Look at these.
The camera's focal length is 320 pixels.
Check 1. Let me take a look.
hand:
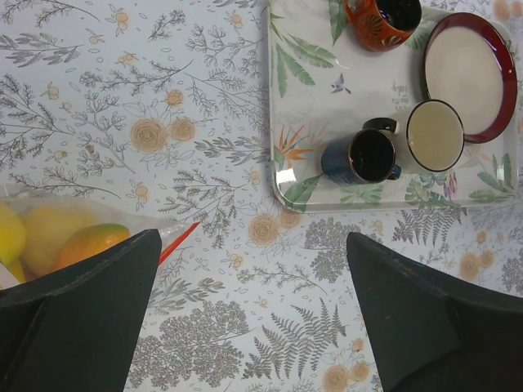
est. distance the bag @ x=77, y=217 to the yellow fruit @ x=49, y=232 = 3.0 centimeters
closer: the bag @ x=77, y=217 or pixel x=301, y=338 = The bag @ x=77, y=217
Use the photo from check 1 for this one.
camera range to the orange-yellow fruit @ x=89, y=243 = 26.1 centimeters
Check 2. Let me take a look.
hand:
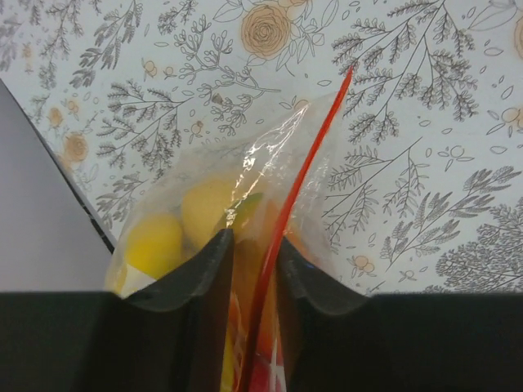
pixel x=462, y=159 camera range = 22.0 centimeters
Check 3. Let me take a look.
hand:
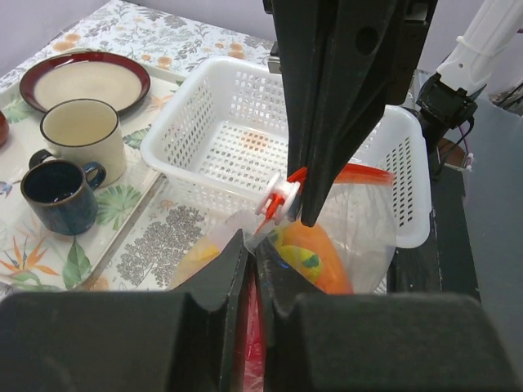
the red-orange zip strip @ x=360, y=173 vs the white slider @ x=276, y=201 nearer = The white slider
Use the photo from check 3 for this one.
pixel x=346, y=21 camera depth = 11.0 centimeters
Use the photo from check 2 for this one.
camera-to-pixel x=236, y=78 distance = 25.9 centimeters
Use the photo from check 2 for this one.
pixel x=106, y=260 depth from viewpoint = 38.4 centimeters
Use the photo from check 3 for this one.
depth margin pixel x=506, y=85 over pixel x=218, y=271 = 68.6 centimeters
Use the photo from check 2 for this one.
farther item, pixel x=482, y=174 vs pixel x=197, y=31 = Pixel x=197, y=31
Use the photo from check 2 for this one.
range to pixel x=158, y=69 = 27.9 centimeters
